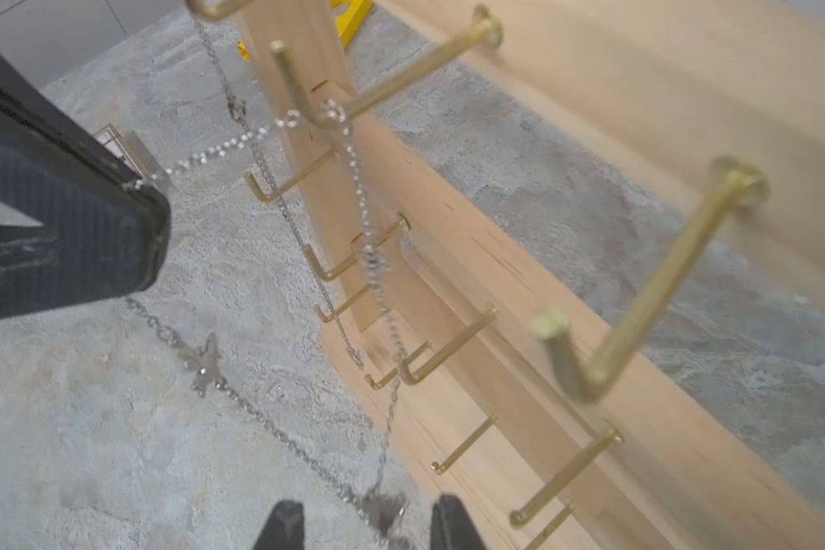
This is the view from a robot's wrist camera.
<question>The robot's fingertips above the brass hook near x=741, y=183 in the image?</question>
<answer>no</answer>
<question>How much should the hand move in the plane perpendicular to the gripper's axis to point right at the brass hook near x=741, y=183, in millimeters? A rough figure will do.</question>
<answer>42 mm to the right; 61 mm up</answer>
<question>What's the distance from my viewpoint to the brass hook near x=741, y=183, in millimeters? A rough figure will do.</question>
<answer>64 mm</answer>
